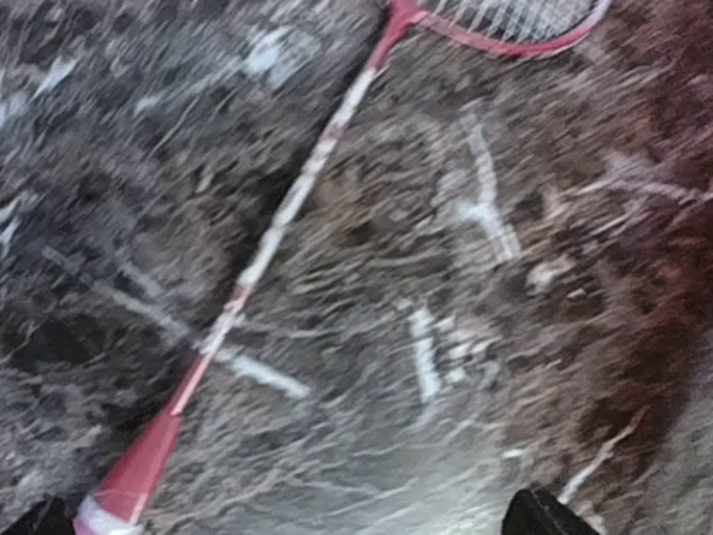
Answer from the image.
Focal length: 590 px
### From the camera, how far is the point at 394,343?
24.5 cm

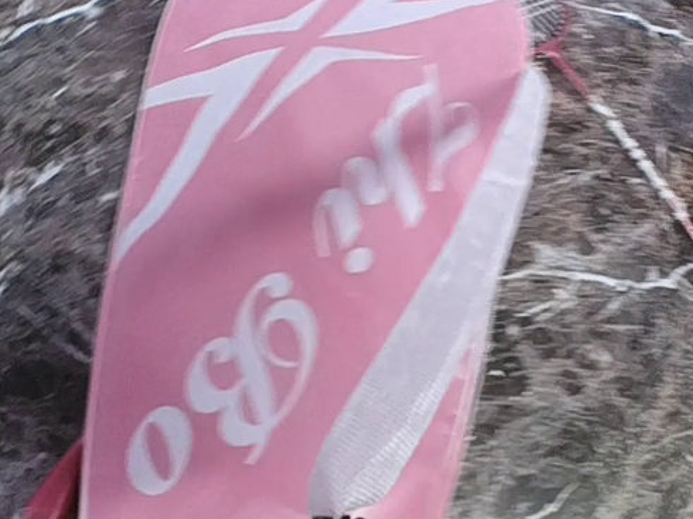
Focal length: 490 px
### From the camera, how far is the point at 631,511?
22.0 cm

